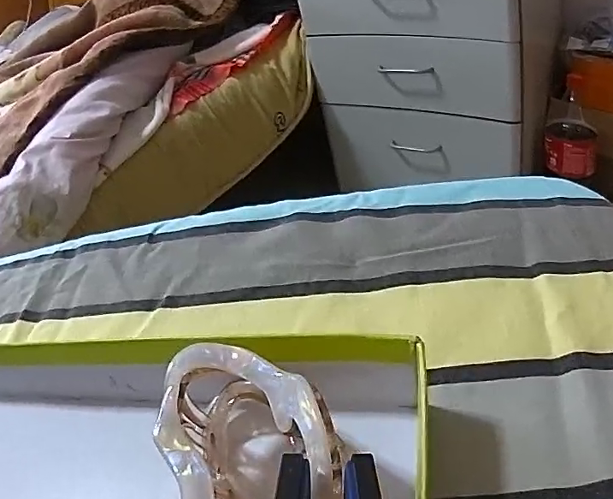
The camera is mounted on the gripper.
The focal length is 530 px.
Of the spot at (409, 216) and the spot at (10, 39), the more distant from the viewpoint is the spot at (10, 39).
Comparing the spot at (99, 420) with the spot at (438, 88), the nearer to the camera is the spot at (99, 420).
The estimated depth of the spot at (456, 68) from the camera is 79.2 cm.
Taking depth into account, the spot at (204, 121) and the spot at (455, 279) are 68.7 cm apart.
The straight-line distance between the spot at (438, 88) and the spot at (99, 420) is 78.9 cm.
From the camera's viewpoint, the farther of the spot at (455, 279) and the spot at (204, 121) is the spot at (204, 121).
